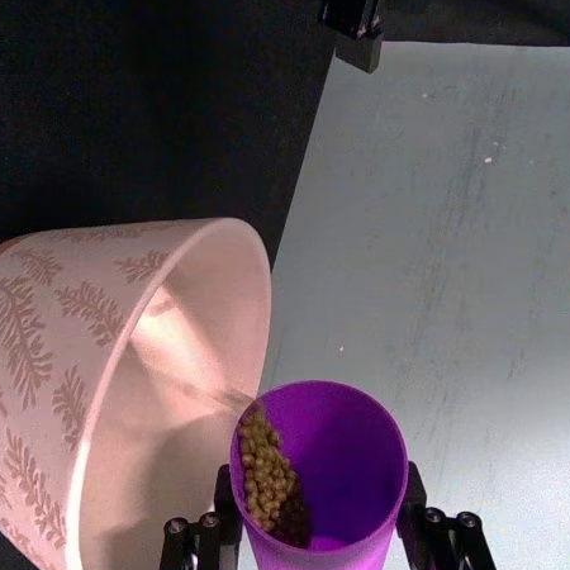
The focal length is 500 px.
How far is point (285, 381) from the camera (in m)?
0.752
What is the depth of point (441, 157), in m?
0.744
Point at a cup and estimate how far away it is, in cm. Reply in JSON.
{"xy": [341, 440], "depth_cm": 16.5}
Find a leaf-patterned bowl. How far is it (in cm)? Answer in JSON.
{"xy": [88, 364], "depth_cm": 11.8}
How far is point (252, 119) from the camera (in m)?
0.346
